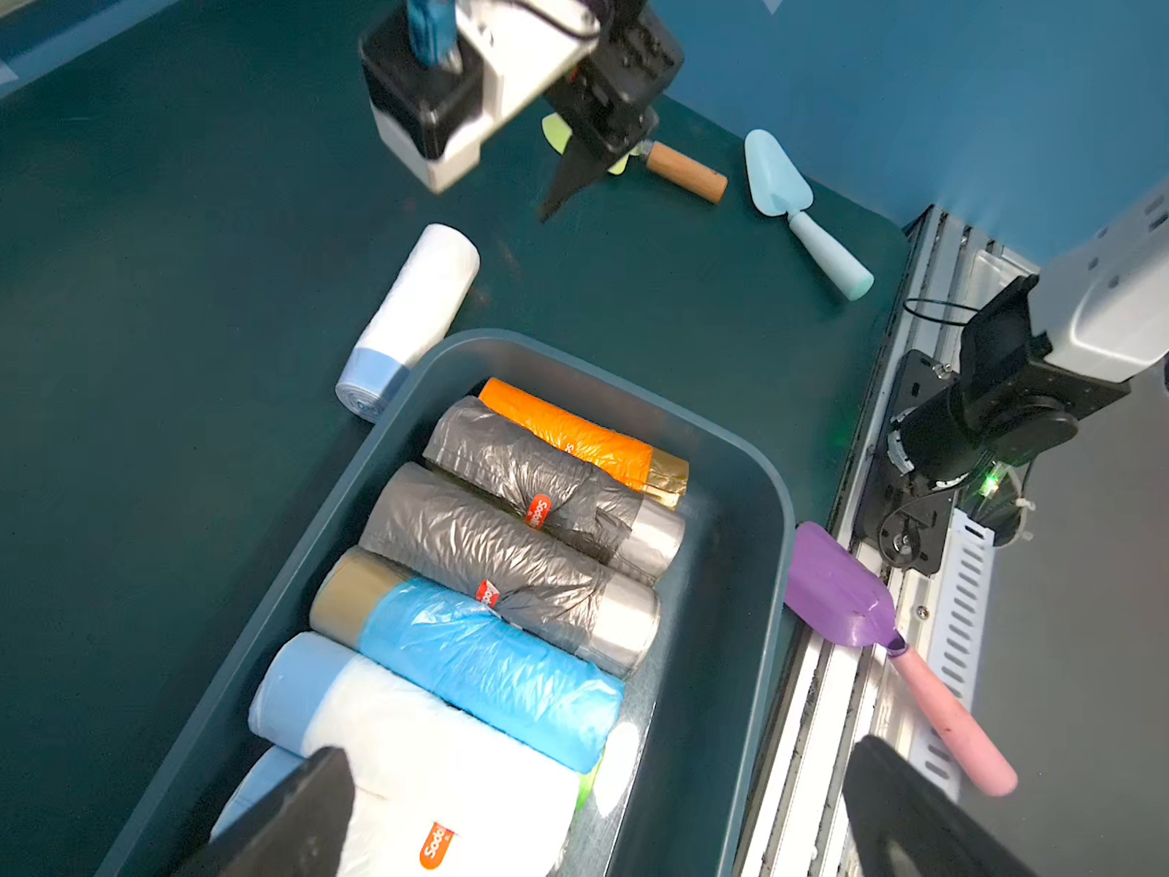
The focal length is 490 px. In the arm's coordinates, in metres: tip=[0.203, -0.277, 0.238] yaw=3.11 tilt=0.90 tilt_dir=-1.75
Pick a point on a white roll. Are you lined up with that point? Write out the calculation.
White roll: pixel (429, 759)
Going straight down, the gripper lands at: (536, 726)
Gap right in the picture ≈ -0.047 m
Gap up in the picture ≈ -0.011 m
Picture right, in the arm's axes = (cos(yaw), sin(yaw)) = (cos(3.11), sin(3.11)) = (-1.000, 0.032)
Picture up, in the arm's axes = (-sin(yaw), cos(yaw)) = (-0.032, -1.000)
Move = gap right · picture right + gap up · picture up = -0.047 · (-1.000, 0.032) + (-0.011) · (-0.032, -1.000) = (0.047, 0.009) m
Goal = tip + move = (0.203, -0.277) + (0.047, 0.009) = (0.250, -0.268) m
Distance to move = √(0.047² + 0.009²) = 0.048 m
Lined up (within 0.02 m)? 0.048 ≥ 0.02, so no
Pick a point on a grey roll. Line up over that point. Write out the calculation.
Grey roll: pixel (590, 513)
Going straight down, the gripper lands at: (536, 726)
Gap right in the picture ≈ 0.025 m
Gap up in the picture ≈ 0.098 m
Picture right, in the arm's axes = (cos(yaw), sin(yaw)) = (cos(3.11), sin(3.11)) = (-1.000, 0.032)
Picture up, in the arm's axes = (-sin(yaw), cos(yaw)) = (-0.032, -1.000)
Move = gap right · picture right + gap up · picture up = 0.025 · (-1.000, 0.032) + 0.098 · (-0.032, -1.000) = (-0.028, -0.097) m
Goal = tip + move = (0.203, -0.277) + (-0.028, -0.097) = (0.175, -0.374) m
Distance to move = √((-0.028)² + (-0.097)²) = 0.101 m
Already lined up (within 0.02 m)? 0.101 ≥ 0.02, so no
